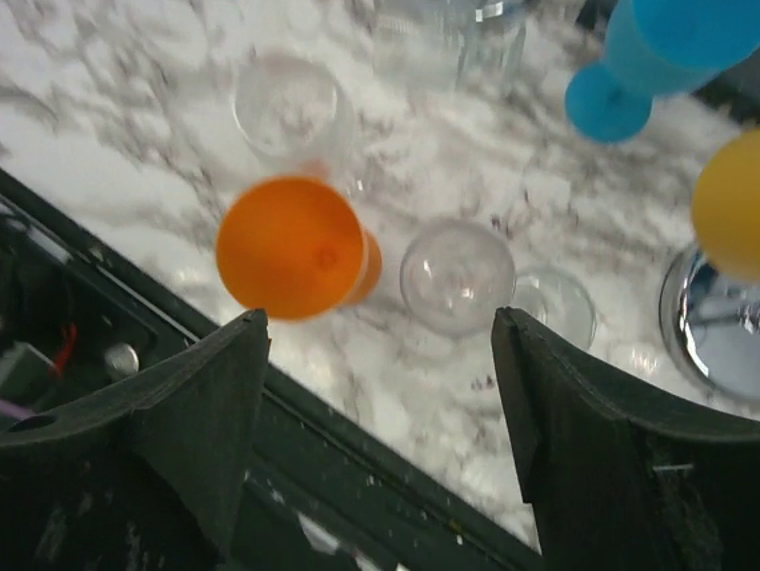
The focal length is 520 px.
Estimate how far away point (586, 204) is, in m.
0.450
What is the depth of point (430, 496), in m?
0.438
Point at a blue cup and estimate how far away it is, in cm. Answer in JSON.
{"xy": [700, 3], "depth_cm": 33.6}
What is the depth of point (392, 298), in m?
0.451
